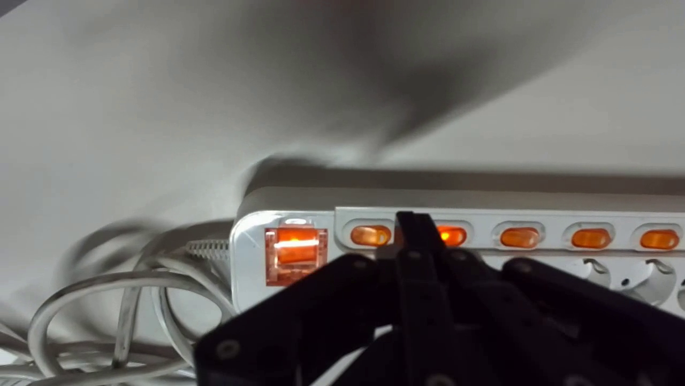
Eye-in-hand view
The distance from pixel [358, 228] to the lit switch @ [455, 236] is 5.5 cm.
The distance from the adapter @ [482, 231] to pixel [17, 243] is 27.2 cm.
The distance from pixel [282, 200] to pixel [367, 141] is 6.0 cm.
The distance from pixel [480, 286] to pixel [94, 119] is 21.3 cm.
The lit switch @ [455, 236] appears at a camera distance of 21.7 cm.
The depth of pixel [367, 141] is 22.9 cm.
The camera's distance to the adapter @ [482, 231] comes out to 21.9 cm.
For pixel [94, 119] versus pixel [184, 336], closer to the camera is pixel [94, 119].
